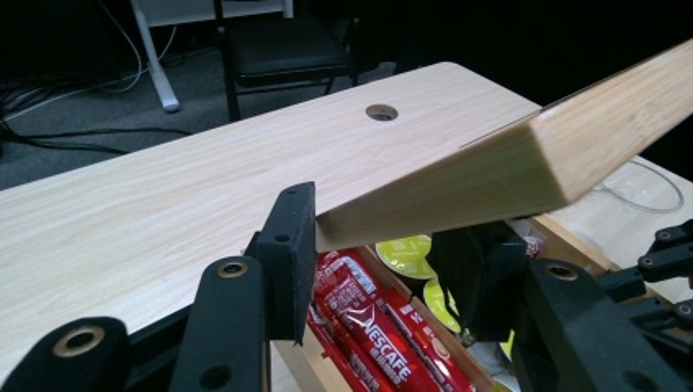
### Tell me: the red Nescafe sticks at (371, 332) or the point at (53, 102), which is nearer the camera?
the red Nescafe sticks at (371, 332)

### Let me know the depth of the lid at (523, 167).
4.8 centimeters

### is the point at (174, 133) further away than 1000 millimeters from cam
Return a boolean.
true

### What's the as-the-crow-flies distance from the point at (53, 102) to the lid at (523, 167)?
213.8 centimeters

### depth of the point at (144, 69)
187.7 centimeters

